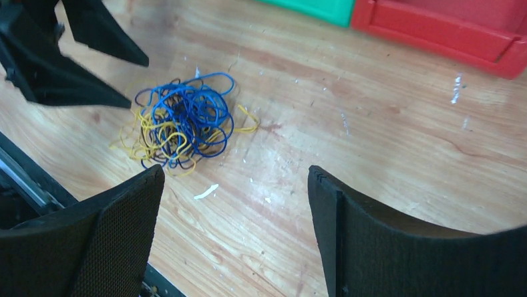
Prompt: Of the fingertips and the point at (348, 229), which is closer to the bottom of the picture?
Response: The point at (348, 229)

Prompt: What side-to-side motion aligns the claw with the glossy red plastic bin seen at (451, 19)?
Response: Right by 14.6 cm

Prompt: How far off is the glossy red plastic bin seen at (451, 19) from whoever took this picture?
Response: 19.6 cm

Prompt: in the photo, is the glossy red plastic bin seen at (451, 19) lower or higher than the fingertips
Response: Higher

